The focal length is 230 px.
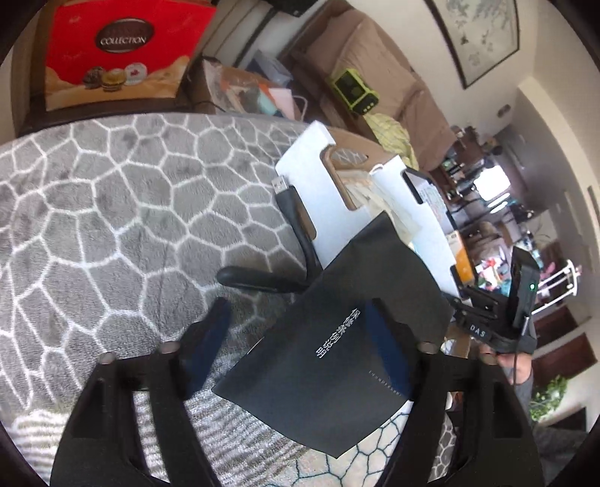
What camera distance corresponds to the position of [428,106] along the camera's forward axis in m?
1.197

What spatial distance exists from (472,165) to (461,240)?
104.51 inches

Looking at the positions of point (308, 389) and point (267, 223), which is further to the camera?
point (267, 223)

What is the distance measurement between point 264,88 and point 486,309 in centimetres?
76.8

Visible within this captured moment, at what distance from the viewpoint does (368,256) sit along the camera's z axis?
5.30 inches

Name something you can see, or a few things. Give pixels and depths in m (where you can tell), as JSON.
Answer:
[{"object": "black USB cable", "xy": [296, 224]}, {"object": "black booklet", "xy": [337, 344], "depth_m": 0.117}, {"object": "cardboard box", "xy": [311, 187], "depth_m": 0.182}, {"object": "grey patterned blanket", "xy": [112, 209], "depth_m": 0.107}]

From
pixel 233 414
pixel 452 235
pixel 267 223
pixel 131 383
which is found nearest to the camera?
pixel 131 383

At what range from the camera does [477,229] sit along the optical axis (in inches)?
79.26

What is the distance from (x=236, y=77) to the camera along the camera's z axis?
20.60 inches

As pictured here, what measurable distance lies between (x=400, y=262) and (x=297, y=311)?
0.246ft

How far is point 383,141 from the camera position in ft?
2.725

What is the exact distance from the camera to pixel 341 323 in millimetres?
120

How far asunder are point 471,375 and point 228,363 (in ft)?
0.396

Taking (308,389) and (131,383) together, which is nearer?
(131,383)

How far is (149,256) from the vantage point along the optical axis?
114mm

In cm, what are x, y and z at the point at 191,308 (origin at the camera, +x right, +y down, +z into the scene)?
(-6.0, 3.8, 11.7)

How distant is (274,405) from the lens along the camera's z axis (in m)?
0.101

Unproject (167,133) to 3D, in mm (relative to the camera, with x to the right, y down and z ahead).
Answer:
(-105, -88, 152)
